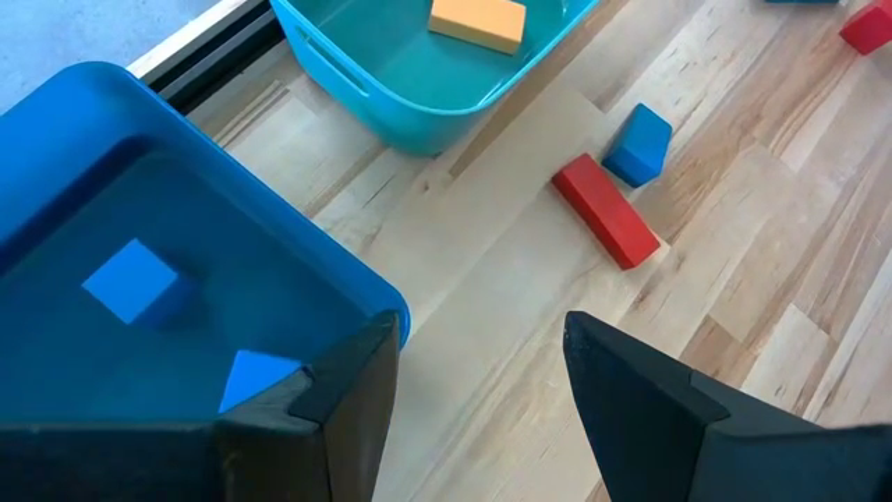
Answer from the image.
**what in-plane offset gets the end effector aligned with the teal bin at [404, 103] in the wrist cam view
Round it. Don't use digits.**
Three centimetres to the left, five centimetres up.

**My hand camera: how far up or down to the orange block from my aim? Round it. Don't use digits.**
Ten centimetres up.

**Fingertip proximity: the blue cube or the red bar?**
The red bar.

**Is the blue plastic bin at [209, 181] less than 10 centimetres away from the gripper tips or not?**
No.

**After a 20 centimetres push forward along its pointing axis, is the end effector still shy of the teal bin at [404, 103]?**
No.

